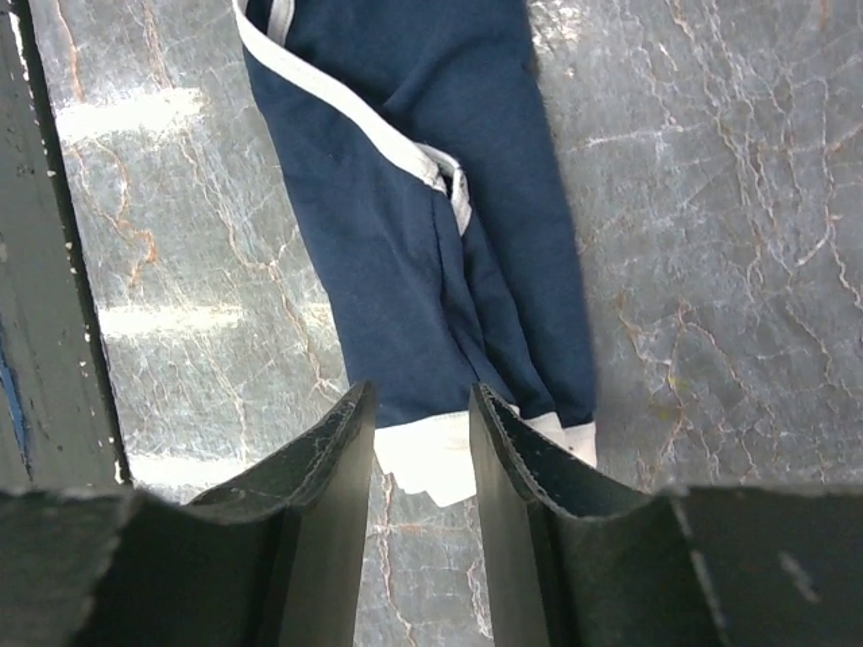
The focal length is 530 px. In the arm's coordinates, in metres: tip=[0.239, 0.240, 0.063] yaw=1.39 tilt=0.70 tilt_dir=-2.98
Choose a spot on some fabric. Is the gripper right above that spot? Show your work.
Fabric: at (399, 107)
Spot straight below the gripper: (448, 366)
Error right in the image ≈ -0.017 m
Error up in the image ≈ 0.084 m
Image right, in the arm's axes = (cos(yaw), sin(yaw)) = (cos(1.39), sin(1.39)) = (0.180, 0.984)
Image up, in the arm's axes = (-sin(yaw), cos(yaw)) = (-0.984, 0.180)
Move = error right × image right + error up × image up = -0.017 × (0.180, 0.984) + 0.084 × (-0.984, 0.180) = (-0.086, -0.002) m
New position = tip + move = (0.239, 0.240) + (-0.086, -0.002) = (0.153, 0.238) m
Length of the move = √((-0.086)² + (-0.002)²) = 0.086 m
Lined up (within 0.02 m)? 0.086 ≥ 0.02, so no
